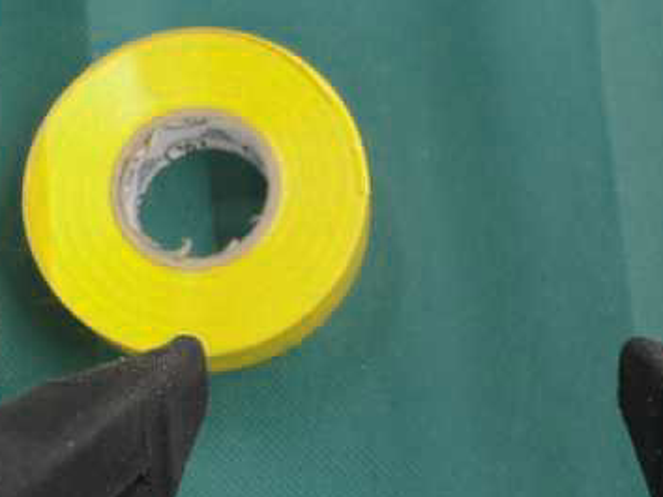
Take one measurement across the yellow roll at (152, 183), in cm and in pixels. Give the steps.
Real span ≈ 7.5 cm
Edge pixels: (28, 155), (366, 233)
Apparent span = √((366 - 28)² + (233 - 155)²) = 347 px
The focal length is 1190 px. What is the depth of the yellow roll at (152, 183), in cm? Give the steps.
Depth = focal length · real span / apparent span = 1190 · 7.5 / 347 = 25.7 cm
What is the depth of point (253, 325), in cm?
24.9
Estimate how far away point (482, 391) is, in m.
0.262
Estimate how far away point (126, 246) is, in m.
0.253
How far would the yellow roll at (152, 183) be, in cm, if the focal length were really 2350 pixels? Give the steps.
Depth = focal length · real span / apparent span = 2350 · 7.5 / 347 = 50.8 cm
